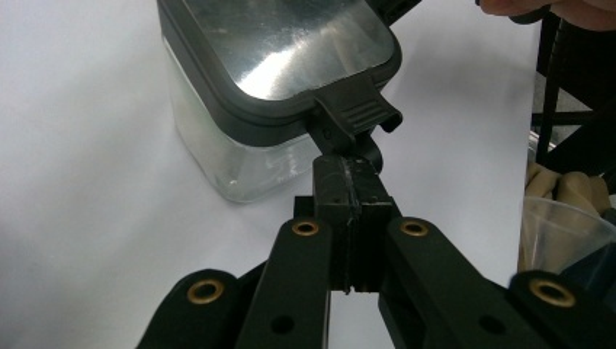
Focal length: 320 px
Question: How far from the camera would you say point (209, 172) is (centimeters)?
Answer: 16.0

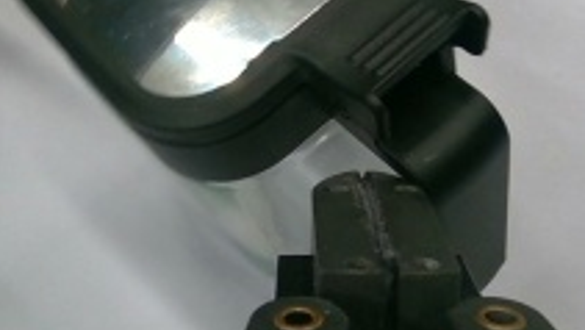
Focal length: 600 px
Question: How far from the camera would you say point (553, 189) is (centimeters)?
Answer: 16.3

